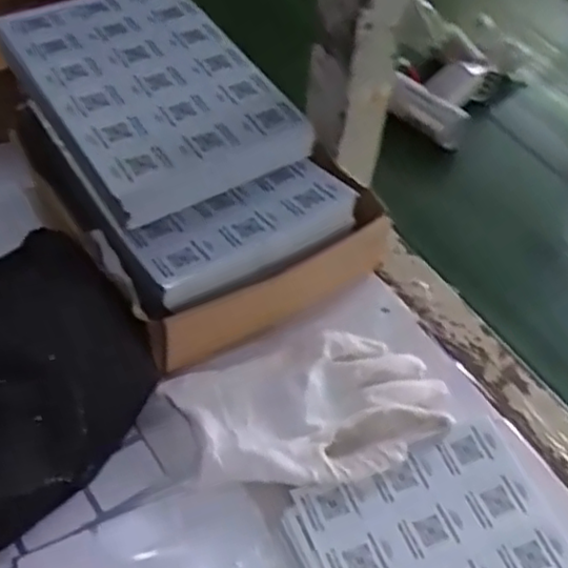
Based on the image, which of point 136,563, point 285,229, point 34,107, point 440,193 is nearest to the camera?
point 136,563

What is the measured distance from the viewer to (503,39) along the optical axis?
2.400 ft

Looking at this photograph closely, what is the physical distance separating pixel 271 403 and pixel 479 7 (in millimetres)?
497

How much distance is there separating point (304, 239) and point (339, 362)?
8.3 centimetres

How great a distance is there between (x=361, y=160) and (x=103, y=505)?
0.295 meters

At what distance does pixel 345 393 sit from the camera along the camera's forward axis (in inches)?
17.77

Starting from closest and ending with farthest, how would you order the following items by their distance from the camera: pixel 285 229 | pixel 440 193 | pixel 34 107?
pixel 285 229 → pixel 34 107 → pixel 440 193

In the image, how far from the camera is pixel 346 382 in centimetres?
45.8

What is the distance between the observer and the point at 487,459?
1.406ft

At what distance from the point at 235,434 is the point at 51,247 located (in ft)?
0.506

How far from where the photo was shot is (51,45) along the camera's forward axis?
499 mm

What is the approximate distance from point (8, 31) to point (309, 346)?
0.305m

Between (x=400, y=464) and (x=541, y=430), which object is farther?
(x=541, y=430)

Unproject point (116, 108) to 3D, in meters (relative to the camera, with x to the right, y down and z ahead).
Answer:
(-0.105, -0.109, 0.460)

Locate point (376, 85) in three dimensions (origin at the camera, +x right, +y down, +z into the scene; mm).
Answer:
(60, -129, 480)

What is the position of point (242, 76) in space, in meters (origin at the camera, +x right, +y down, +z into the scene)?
(-0.027, -0.136, 0.483)

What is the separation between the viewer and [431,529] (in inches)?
15.71

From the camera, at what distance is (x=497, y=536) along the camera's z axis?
15.62 inches

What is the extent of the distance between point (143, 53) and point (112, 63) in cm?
2.3

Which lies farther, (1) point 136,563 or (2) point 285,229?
(2) point 285,229

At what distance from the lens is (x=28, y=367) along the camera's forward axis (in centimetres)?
39.7

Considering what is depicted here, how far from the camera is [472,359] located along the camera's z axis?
1.620ft
